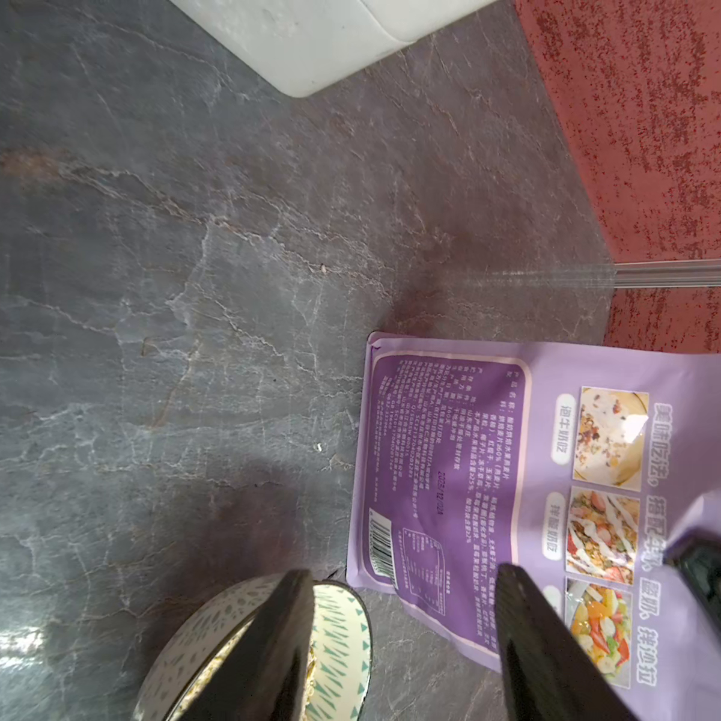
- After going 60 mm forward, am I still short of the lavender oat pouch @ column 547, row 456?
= Yes
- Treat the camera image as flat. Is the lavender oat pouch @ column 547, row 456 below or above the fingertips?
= Above
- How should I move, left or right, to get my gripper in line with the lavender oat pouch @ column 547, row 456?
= right
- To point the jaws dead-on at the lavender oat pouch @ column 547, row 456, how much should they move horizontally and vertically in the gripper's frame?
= Right: 71 mm / down: 43 mm
